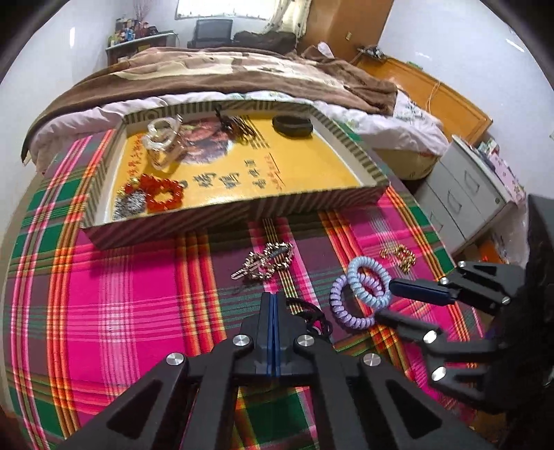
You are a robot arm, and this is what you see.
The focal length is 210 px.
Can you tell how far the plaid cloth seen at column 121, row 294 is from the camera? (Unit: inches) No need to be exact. 5 inches
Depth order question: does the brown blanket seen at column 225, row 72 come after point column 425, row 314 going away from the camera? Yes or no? yes
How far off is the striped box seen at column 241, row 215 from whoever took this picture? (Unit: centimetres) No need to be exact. 18 centimetres
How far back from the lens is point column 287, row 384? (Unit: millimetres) 69 millimetres
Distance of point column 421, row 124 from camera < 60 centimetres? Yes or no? no
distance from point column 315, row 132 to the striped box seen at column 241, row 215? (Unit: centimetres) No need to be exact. 24 centimetres
